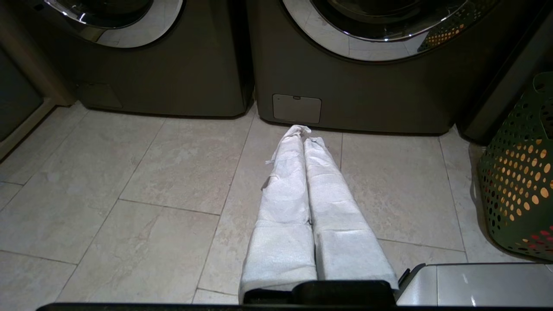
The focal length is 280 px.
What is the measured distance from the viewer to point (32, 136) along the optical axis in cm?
102.4

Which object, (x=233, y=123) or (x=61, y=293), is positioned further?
(x=233, y=123)

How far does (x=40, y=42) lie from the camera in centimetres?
87.3

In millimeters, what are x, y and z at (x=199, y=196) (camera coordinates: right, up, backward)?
(-235, -117, -859)

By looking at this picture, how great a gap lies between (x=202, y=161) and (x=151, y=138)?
0.749 feet

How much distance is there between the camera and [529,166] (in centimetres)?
62.4

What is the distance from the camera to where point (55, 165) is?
94.4cm

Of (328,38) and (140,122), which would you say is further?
(140,122)

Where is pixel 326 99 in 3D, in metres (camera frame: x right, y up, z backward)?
(0.160, 0.190, -0.896)

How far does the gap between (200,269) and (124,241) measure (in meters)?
0.24

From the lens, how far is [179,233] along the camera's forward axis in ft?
2.58

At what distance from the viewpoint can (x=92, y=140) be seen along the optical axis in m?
1.01

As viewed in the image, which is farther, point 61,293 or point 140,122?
point 140,122

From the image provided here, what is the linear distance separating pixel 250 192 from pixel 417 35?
0.62m

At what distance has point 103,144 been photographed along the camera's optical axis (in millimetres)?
995

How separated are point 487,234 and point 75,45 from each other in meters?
1.32

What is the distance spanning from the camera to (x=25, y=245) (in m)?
0.78

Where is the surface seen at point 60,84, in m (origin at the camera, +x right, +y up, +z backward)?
(-0.802, 0.273, -1.031)

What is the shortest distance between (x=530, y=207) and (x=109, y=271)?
40.00 inches

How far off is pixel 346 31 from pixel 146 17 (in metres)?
0.54

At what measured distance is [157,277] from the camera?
71.3cm
